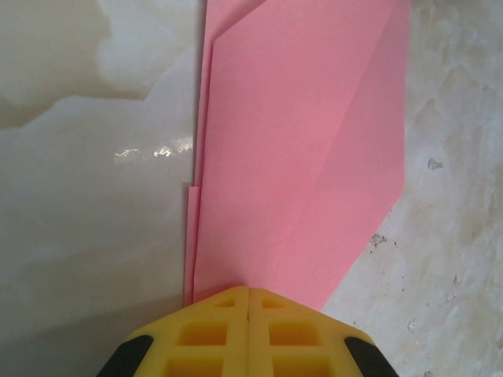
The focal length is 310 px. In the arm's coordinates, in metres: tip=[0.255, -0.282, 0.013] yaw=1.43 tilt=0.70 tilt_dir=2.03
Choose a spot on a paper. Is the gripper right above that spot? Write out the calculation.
Paper: pixel (301, 162)
Spot straight below the gripper: (245, 301)
Offset right in the image ~ 0.020 m
Offset up in the image ~ 0.043 m
Image right, in the arm's axes = (cos(yaw), sin(yaw)) = (cos(1.43), sin(1.43)) = (0.140, 0.990)
Image up, in the arm's axes = (-sin(yaw), cos(yaw)) = (-0.990, 0.140)
Move = offset right * image right + offset up * image up = 0.020 * (0.140, 0.990) + 0.043 * (-0.990, 0.140) = (-0.040, 0.026) m
Target = tip + move = (0.255, -0.282) + (-0.040, 0.026) = (0.215, -0.256) m
Length of the move = sqrt((-0.040)**2 + 0.026**2) = 0.048 m
Lined up (within 0.02 m)? 0.048 >= 0.02, so no
